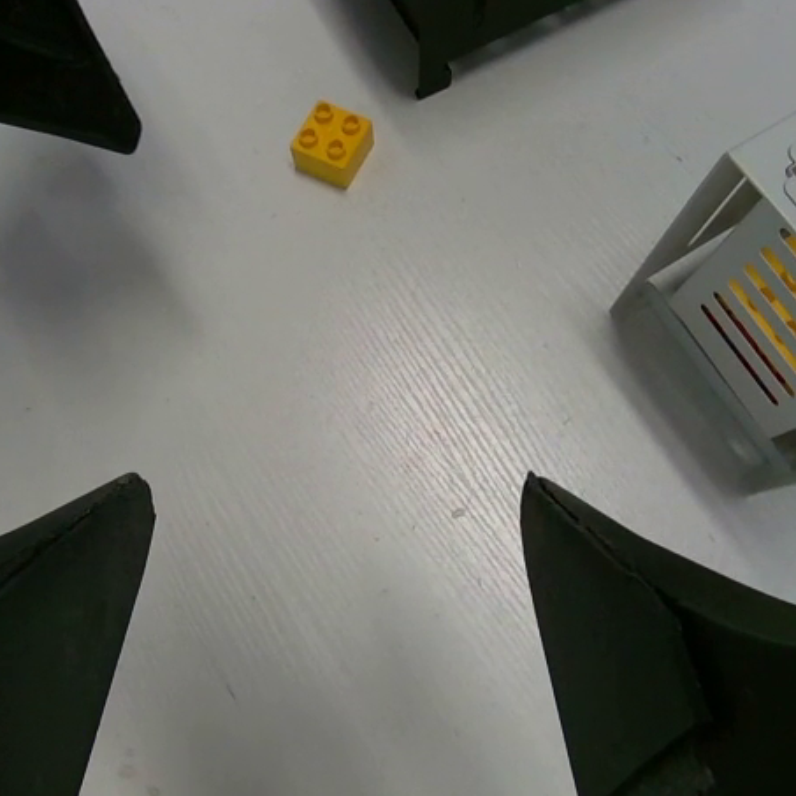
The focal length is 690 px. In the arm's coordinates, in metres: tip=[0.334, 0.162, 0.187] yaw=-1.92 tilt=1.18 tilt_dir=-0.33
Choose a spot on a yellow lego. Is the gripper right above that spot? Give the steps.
Yellow lego: pixel (334, 141)
Spot straight below the gripper: (369, 561)
Error right in the image ≈ -0.018 m
Error up in the image ≈ 0.204 m
Image right, in the arm's axes = (cos(yaw), sin(yaw)) = (cos(-1.92), sin(-1.92)) = (-0.342, -0.940)
Image up, in the arm's axes = (-sin(yaw), cos(yaw)) = (0.940, -0.342)
Move = error right × image right + error up × image up = -0.018 × (-0.342, -0.940) + 0.204 × (0.940, -0.342) = (0.198, -0.053) m
Target = tip + move = (0.334, 0.162) + (0.198, -0.053) = (0.532, 0.109) m
Length of the move = √(0.198² + (-0.053)²) = 0.205 m
Lined up (within 0.02 m)? 0.205 ≥ 0.02, so no
